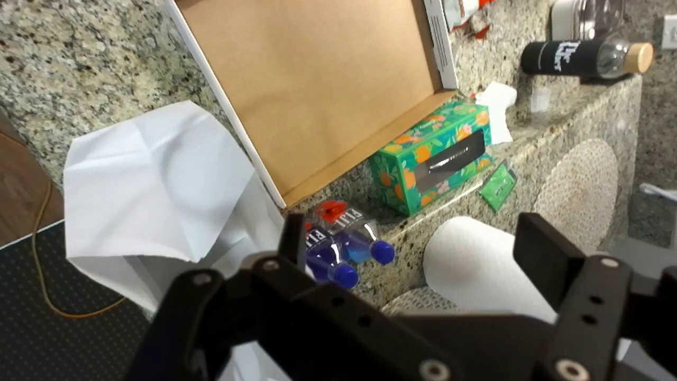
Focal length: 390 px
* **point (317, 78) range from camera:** 61.2 centimeters.
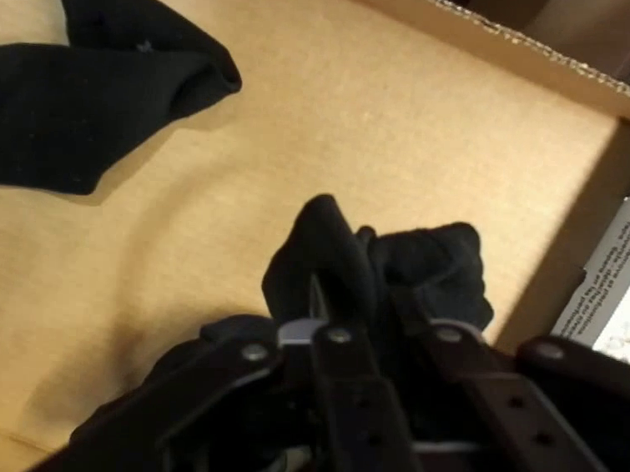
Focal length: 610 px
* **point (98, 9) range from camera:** 29.9 centimeters.
